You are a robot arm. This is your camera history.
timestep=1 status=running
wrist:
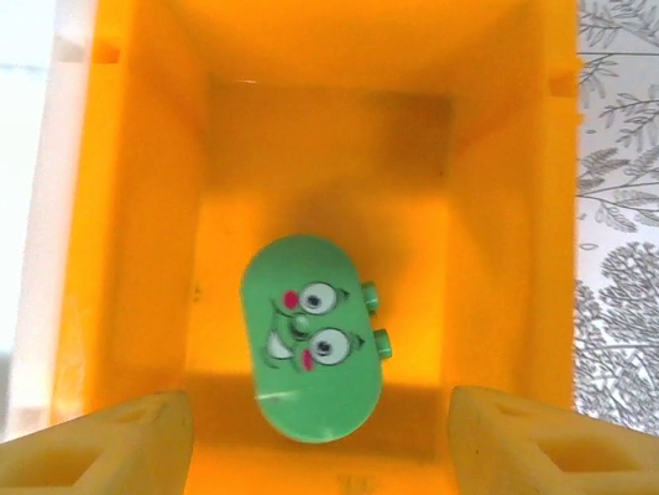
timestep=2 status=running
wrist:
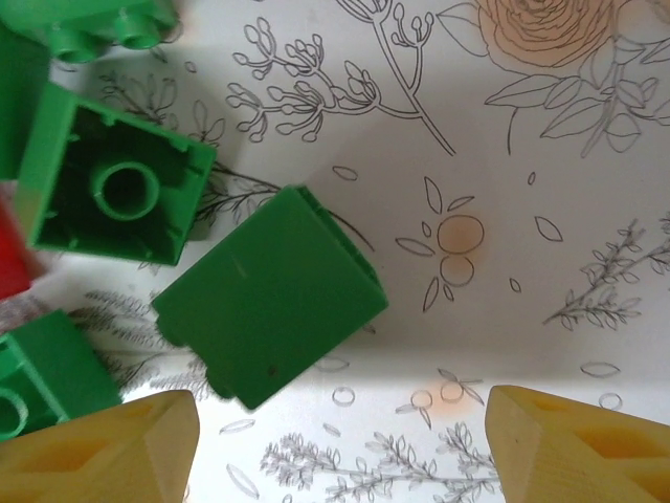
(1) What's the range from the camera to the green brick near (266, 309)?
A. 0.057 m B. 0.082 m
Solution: B.
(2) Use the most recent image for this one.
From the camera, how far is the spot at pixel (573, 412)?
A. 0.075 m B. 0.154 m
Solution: A.
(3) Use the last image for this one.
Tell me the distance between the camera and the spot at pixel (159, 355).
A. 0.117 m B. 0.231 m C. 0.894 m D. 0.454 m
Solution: A.
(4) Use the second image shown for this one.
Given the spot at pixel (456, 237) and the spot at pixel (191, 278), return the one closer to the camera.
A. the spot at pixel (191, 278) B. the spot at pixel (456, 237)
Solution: A.
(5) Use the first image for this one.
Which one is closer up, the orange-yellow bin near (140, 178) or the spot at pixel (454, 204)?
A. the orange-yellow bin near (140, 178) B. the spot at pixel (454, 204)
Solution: A.
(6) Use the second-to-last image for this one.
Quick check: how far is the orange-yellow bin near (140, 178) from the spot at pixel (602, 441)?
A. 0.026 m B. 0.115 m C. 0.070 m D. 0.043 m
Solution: B.
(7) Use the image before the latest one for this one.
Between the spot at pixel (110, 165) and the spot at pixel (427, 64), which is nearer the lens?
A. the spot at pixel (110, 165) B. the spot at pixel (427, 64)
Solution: A.
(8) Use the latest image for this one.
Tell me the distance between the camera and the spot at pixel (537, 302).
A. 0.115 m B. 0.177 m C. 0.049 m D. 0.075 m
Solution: A.
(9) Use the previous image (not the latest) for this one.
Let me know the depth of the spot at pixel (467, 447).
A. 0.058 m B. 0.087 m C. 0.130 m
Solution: B.
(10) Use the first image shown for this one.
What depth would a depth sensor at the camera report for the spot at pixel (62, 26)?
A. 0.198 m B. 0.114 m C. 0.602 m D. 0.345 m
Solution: B.
